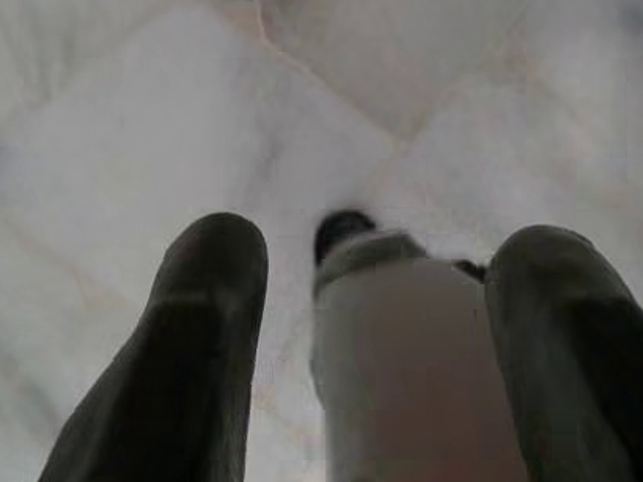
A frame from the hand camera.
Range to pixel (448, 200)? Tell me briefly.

Pixel (448, 200) is at a depth of 612 mm.

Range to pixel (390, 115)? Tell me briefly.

Pixel (390, 115) is at a depth of 607 mm.

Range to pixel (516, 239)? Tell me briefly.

Pixel (516, 239) is at a depth of 99 mm.

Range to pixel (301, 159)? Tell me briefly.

Pixel (301, 159) is at a depth of 614 mm.

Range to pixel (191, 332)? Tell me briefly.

Pixel (191, 332) is at a depth of 71 mm.

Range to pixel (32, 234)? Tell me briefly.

Pixel (32, 234) is at a depth of 637 mm.

